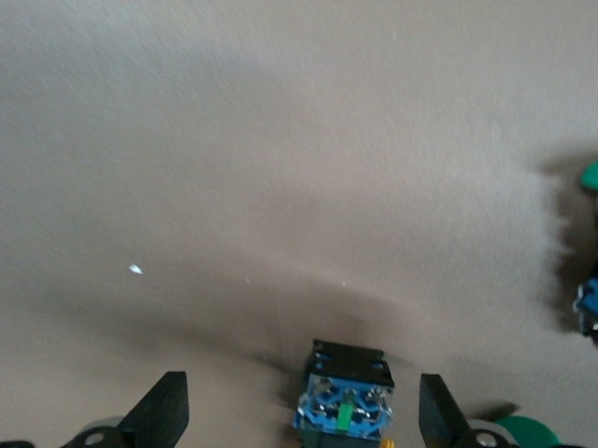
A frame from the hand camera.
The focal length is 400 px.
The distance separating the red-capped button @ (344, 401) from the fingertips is 0.024 m.
